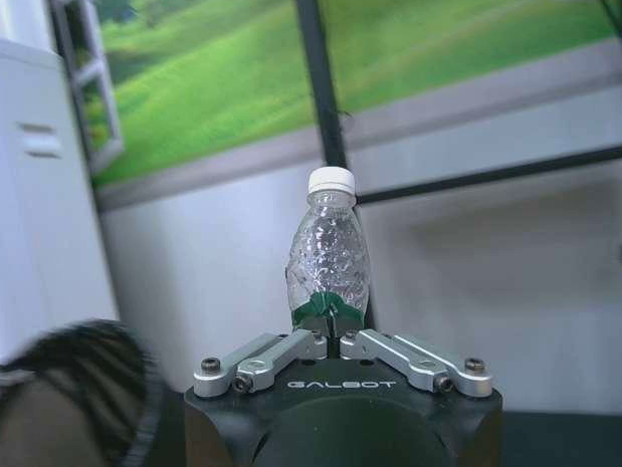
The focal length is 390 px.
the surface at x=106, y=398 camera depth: 47.6 cm.
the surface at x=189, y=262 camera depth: 119.1 cm.
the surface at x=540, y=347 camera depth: 81.7 cm.
